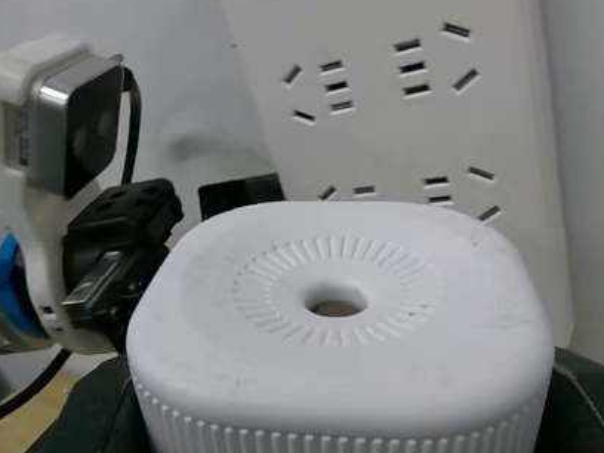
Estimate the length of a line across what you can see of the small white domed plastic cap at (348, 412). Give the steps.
True size: about 5.0 cm
Endpoints: (144, 412), (541, 412)
Apparent size = 541 - 144 = 397 px
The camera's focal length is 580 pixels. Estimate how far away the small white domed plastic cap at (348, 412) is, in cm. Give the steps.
Distance from the camera = focal length * true size / apparent size = 580 * 5.0 / 397 = 7.3 cm
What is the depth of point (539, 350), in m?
0.071
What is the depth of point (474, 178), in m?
0.180
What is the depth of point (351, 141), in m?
0.188
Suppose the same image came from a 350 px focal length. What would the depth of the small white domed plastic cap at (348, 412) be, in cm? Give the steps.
Distance from the camera = focal length * true size / apparent size = 350 * 5.0 / 397 = 4.4 cm
